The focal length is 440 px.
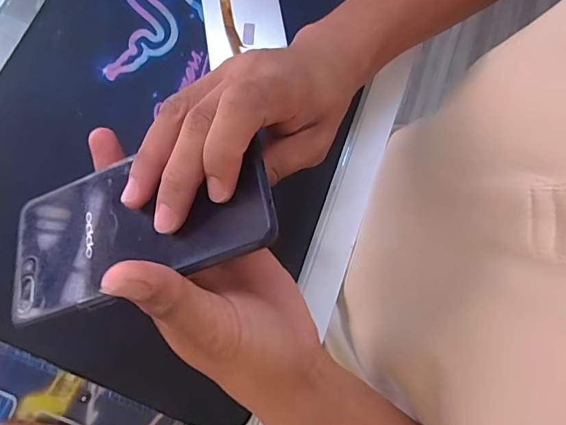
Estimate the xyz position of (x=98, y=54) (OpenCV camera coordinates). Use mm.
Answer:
(-163, -139, 360)

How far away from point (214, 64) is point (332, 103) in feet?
0.543

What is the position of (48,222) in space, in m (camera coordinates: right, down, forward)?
(-0.135, 0.004, 0.248)

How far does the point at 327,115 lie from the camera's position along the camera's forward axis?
0.244 meters

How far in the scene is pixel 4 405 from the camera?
0.317 metres

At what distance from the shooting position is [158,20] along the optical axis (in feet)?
1.207

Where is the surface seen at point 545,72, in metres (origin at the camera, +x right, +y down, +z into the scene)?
(0.126, -0.069, 0.212)

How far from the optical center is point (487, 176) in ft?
0.741

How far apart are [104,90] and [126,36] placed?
0.179ft

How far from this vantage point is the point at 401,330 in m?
0.271

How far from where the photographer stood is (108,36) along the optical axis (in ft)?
1.192

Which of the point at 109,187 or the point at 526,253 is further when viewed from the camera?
the point at 109,187

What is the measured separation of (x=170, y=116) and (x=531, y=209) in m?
0.174

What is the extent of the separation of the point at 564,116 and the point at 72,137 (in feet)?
1.106

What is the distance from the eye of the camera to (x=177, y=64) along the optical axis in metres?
0.364

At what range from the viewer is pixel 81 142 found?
35.0cm

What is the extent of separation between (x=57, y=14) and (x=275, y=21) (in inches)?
7.73

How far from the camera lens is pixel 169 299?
19.8cm

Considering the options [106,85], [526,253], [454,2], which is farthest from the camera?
[106,85]

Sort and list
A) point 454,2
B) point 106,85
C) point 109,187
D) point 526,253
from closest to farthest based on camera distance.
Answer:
point 526,253
point 109,187
point 454,2
point 106,85

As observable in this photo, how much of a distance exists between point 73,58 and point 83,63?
10 millimetres

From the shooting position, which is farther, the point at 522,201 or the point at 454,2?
the point at 454,2

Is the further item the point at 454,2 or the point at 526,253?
the point at 454,2
